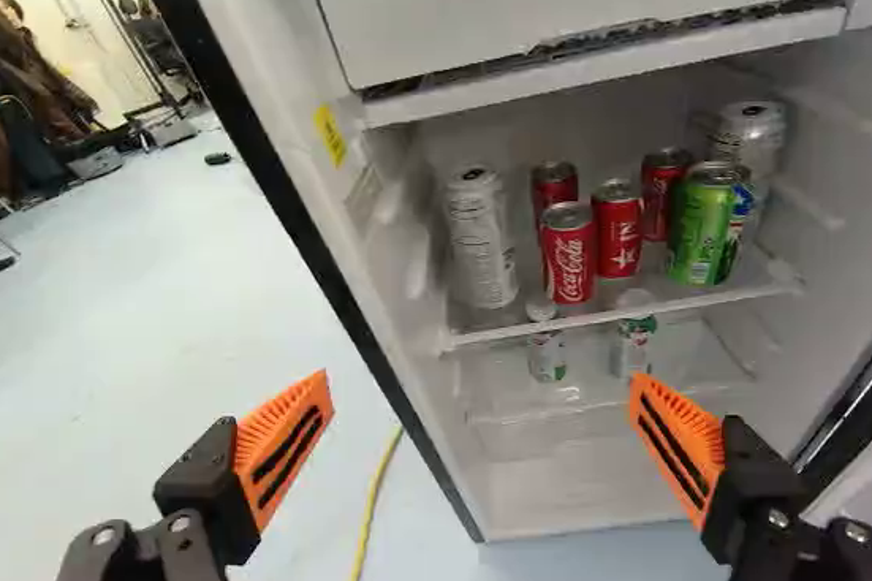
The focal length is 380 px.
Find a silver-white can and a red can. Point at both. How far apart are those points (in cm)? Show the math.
Silver-white can: pixel (473, 190), depth ~ 35.5 cm
Red can: pixel (614, 201), depth ~ 39.0 cm
Difference in the image plane ~ 14.5 cm
Depth difference = 39.0 - 35.5 = 3.5 cm
Straight-line distance = sqrt(difference in the image plane**2 + depth difference**2) = sqrt(14.5**2 + 3.5**2) = 14.9 cm
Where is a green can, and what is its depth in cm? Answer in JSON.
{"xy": [706, 198], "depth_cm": 34.8}
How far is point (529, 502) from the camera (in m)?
0.631
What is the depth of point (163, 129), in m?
3.662
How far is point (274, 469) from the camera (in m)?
0.133
